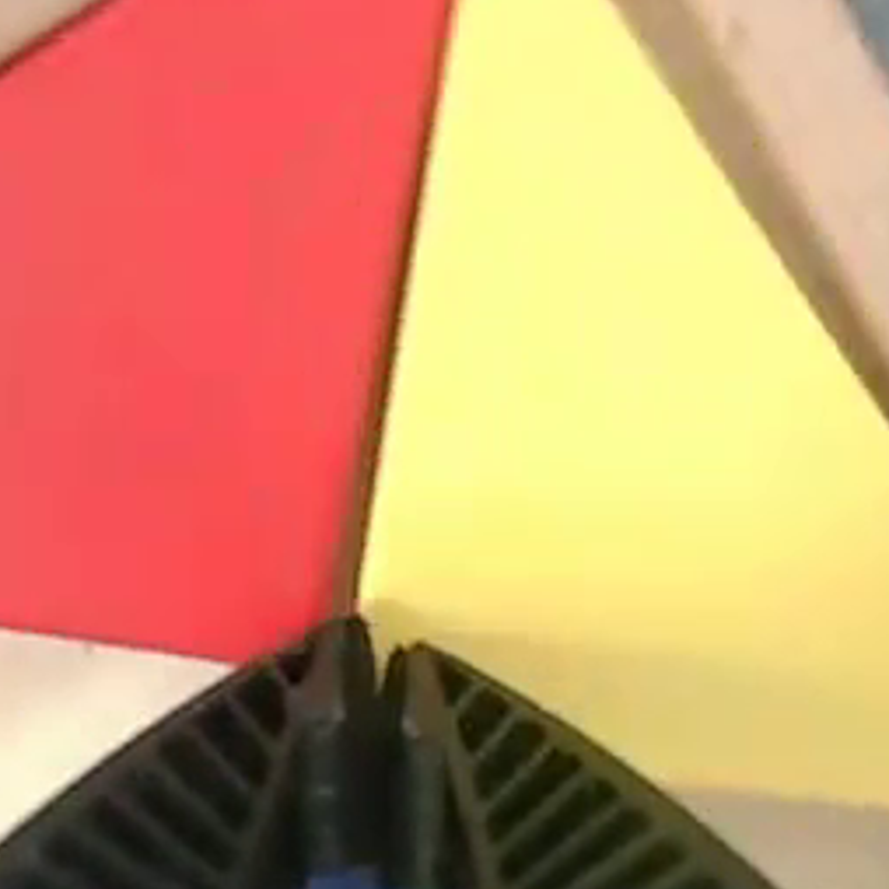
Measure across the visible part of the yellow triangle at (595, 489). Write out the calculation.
Physical size ≈ 4.3 cm
Edge pixels: (379, 635), (827, 335)
Size in pixels = √((827 - 379)² + (635 - 335)²) = 539 px
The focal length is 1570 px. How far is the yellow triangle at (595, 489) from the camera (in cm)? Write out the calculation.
Distance = focal length · physical size / size in pixels = 1570 · 4.3 / 539 = 12.5 cm
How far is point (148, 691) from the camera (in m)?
0.129
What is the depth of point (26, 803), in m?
0.129
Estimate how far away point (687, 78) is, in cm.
12.2
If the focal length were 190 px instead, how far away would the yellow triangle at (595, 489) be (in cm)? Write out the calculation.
Distance = focal length · physical size / size in pixels = 190 · 4.3 / 539 = 1.5 cm
